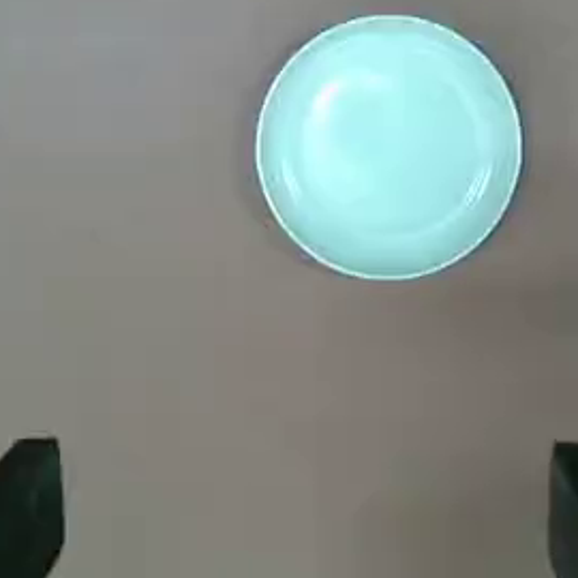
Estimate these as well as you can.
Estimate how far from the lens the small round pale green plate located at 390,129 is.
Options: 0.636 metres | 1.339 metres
0.636 metres

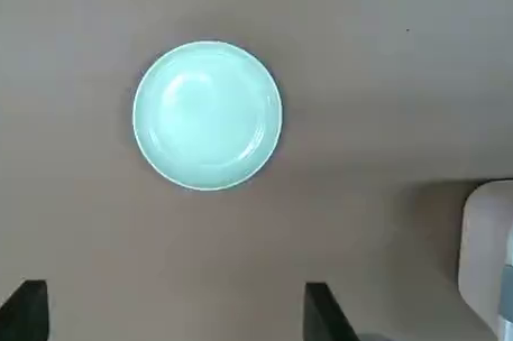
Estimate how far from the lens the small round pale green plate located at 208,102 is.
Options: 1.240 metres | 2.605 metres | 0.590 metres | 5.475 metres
0.590 metres

